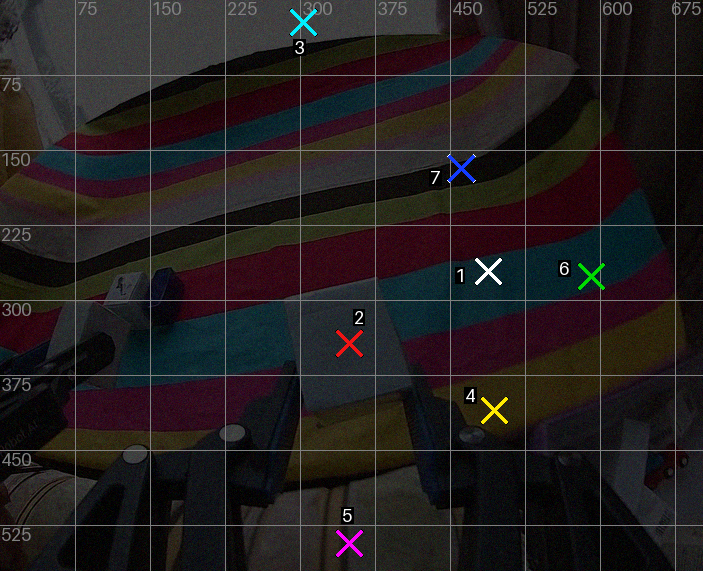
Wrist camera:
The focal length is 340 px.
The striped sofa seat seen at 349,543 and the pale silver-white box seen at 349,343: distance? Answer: 10.4cm
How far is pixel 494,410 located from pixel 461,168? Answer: 28.3cm
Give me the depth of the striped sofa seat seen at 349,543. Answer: 12.0cm
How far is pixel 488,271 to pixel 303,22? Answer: 53.5cm
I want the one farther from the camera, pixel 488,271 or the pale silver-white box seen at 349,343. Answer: Pixel 488,271
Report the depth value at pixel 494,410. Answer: 19.7cm
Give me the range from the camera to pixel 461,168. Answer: 36.9cm
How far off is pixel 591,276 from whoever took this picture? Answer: 25.1cm
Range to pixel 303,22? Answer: 46.1cm
